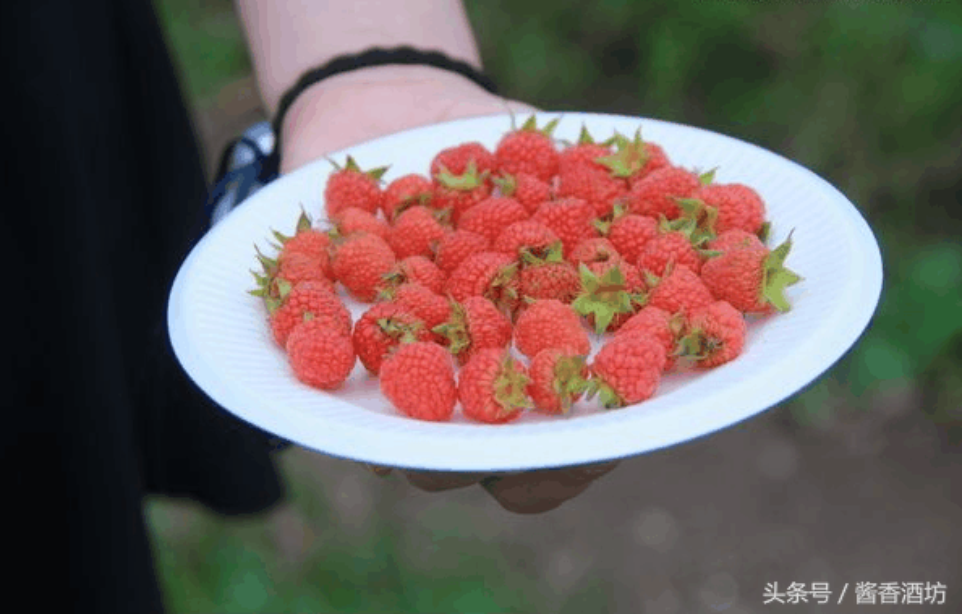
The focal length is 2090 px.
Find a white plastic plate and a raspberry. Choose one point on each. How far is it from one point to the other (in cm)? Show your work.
White plastic plate: at (533, 439), depth ≈ 46.0 cm
Raspberry: at (752, 277), depth ≈ 50.5 cm
Difference across the image ≈ 6.5 cm
Depth difference = 50.5 − 46.0 = 4.5 cm
Total distance = √(difference across the image² + depth difference²) = √(6.5² + 4.5²) = 7.9 cm
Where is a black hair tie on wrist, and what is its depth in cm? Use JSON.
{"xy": [363, 63], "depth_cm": 63.4}
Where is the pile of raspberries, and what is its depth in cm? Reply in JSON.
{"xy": [523, 277], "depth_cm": 52.6}
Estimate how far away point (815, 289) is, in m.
0.51
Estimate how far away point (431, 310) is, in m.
0.51
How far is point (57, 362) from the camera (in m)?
0.58
